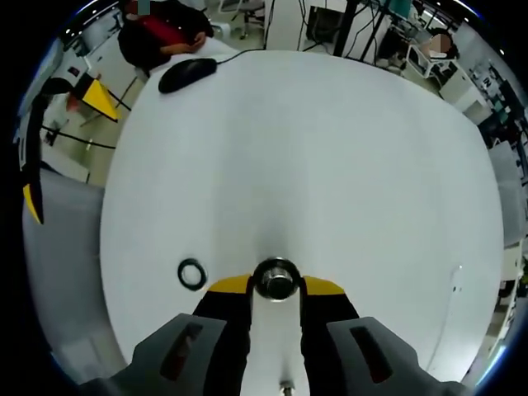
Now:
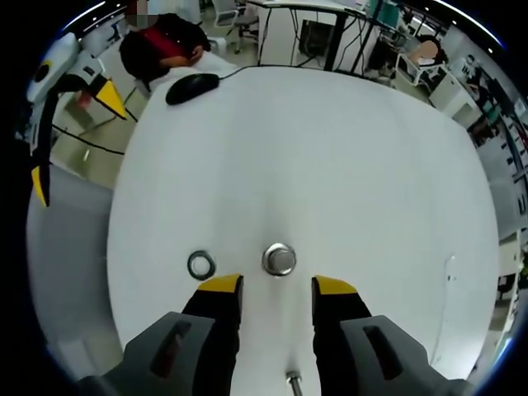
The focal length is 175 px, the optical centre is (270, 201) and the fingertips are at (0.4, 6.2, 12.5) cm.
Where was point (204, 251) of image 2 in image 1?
[195, 259]
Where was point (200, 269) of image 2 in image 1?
[191, 278]
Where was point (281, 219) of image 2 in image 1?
[281, 222]
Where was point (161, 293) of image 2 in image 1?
[155, 300]
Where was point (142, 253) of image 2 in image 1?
[135, 258]
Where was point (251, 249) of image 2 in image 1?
[246, 257]
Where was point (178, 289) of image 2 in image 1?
[171, 297]
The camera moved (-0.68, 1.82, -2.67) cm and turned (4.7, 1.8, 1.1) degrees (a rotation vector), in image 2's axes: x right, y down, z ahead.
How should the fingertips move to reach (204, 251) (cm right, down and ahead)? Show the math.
In image 1: (195, 259)
Lens distortion: too large to triangulate
Estimated depth ≈ 18.4 cm
Right of the camera ≈ -7.5 cm
Down from the camera ≈ 5.6 cm
From the fingertips = (right, down, depth) − fingertips = (-7.5, 5.6, 18.4) − (0.4, 6.2, 12.5) = (-7.9, -0.6, 5.9) cm
Is that point where the fingertips would close? no
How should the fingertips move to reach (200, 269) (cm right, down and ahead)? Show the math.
In image 1: (191, 278)
Lens distortion: too large to triangulate
Estimated depth ≈ 17.7 cm
Right of the camera ≈ -7.9 cm
Down from the camera ≈ 7.7 cm
From the fingertips = (right, down, depth) − fingertips = (-7.9, 7.7, 17.7) − (0.4, 6.2, 12.5) = (-8.3, 1.5, 5.2) cm
Is that point where the fingertips would close? no
